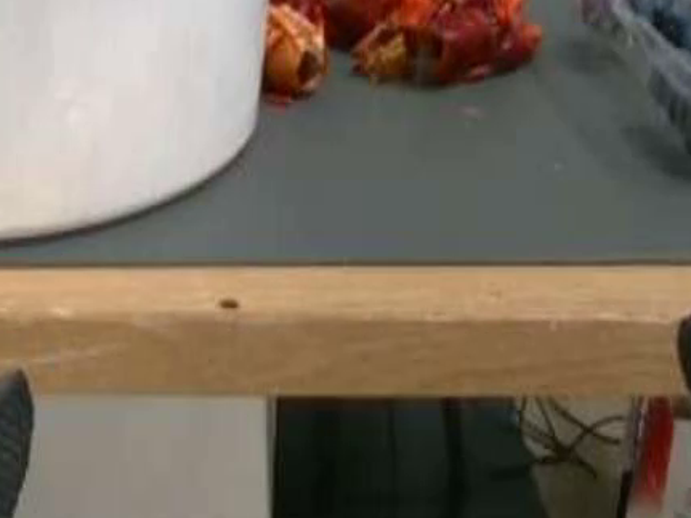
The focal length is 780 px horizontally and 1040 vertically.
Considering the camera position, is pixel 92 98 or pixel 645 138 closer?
pixel 92 98

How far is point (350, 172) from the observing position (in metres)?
0.31

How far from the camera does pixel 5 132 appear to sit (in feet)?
0.77

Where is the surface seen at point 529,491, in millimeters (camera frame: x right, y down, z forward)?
(294, 284, 1286)

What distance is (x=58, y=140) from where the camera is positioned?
0.24 meters

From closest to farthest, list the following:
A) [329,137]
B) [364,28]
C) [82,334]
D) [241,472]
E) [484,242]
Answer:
[82,334] < [484,242] < [329,137] < [364,28] < [241,472]

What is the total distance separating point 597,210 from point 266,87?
6.46 inches

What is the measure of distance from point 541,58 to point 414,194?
0.19 meters

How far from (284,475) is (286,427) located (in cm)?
9.7

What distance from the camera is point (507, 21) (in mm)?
430

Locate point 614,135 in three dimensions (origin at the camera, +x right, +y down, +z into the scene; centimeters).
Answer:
(11.5, -4.0, 35.2)

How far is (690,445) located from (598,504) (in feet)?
1.15

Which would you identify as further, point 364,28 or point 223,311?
point 364,28

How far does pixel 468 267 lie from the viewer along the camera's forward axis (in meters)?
0.26

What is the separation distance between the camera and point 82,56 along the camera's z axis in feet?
0.77

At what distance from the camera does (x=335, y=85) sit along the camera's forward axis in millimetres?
397

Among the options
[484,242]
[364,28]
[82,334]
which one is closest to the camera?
[82,334]

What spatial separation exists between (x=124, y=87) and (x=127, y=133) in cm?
1.3

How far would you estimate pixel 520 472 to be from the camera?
1317 millimetres

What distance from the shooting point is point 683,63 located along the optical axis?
12.08 inches

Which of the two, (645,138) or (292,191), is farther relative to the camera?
(645,138)

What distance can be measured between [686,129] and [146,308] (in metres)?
0.21

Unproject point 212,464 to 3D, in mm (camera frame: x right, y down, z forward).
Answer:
(-185, 212, 1056)
